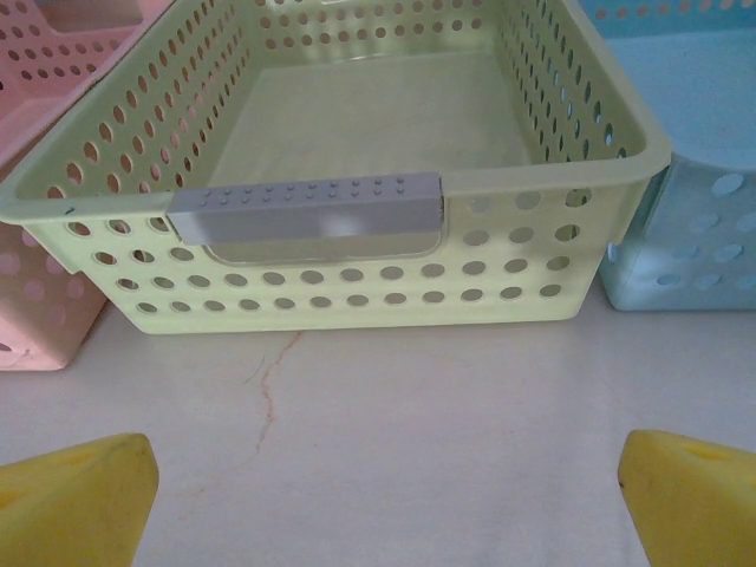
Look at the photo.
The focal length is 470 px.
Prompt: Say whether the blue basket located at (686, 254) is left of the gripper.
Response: nope

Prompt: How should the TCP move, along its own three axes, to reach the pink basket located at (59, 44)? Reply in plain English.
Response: You'd move 25.6 cm left, 8.5 cm up and 33.8 cm forward.

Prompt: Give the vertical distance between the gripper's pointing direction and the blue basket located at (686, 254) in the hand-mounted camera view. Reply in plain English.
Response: Jog 1.1 cm up.

